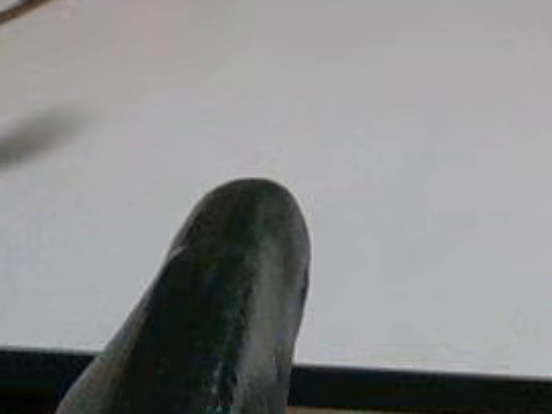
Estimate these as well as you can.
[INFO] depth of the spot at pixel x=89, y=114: 14 inches.
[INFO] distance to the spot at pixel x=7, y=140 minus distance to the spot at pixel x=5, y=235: 2 inches.
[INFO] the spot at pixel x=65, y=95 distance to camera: 15 inches.
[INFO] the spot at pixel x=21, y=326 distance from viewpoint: 9 inches.
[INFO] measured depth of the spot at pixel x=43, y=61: 16 inches.
